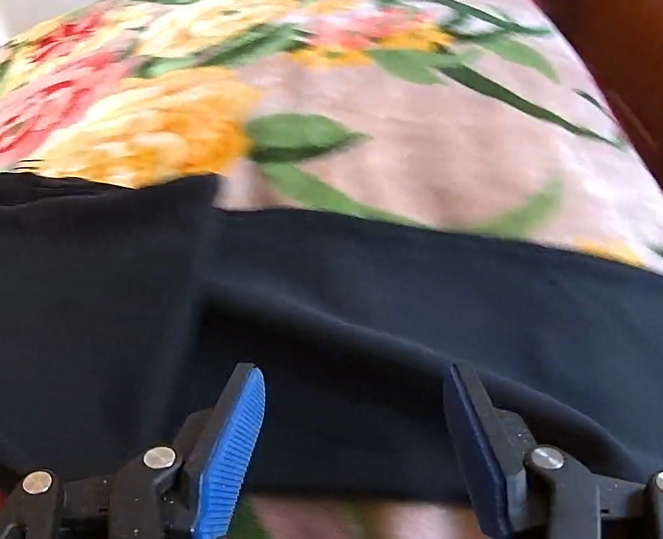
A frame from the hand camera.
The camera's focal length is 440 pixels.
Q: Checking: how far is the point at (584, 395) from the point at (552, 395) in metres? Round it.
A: 0.02 m.
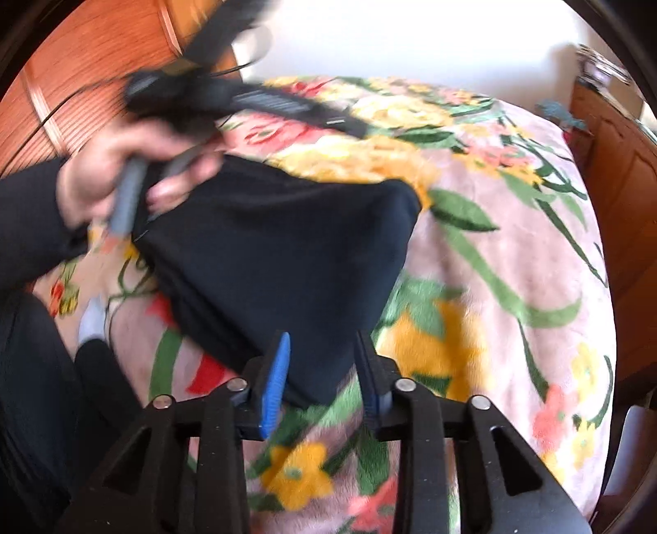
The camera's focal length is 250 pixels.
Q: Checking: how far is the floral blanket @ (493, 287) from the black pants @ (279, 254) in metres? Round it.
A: 0.26 m.
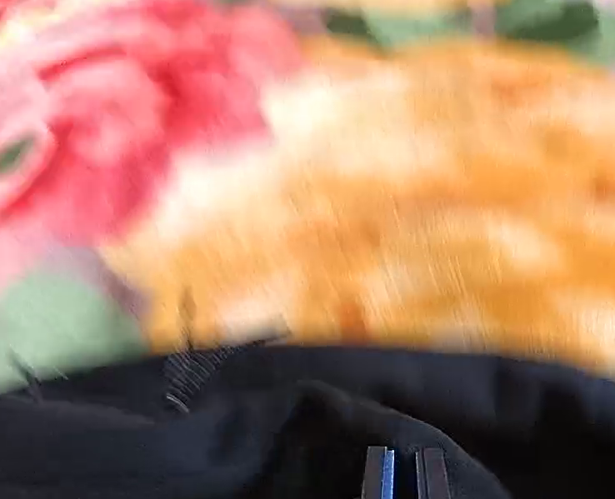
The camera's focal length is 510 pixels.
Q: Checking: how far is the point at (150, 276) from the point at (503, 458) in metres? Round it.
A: 0.17 m.
